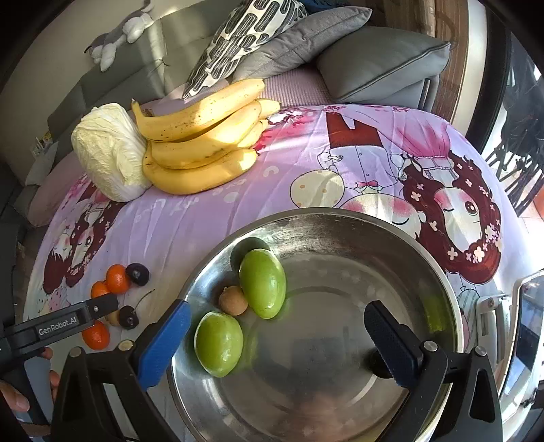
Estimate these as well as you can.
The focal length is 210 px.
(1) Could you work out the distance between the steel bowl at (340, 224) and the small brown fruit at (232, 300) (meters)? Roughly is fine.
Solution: It comes to 0.11 meters.
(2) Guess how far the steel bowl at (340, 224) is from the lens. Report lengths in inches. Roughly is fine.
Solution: It's 7 inches away.
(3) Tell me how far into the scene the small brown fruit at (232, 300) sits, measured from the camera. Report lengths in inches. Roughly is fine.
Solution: Estimated at 6 inches.
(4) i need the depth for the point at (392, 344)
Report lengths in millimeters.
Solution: Roughly 73 millimeters.
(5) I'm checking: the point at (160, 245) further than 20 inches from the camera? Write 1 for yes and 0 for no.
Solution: 0
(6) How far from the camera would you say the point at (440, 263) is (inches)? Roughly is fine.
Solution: About 6 inches from the camera.
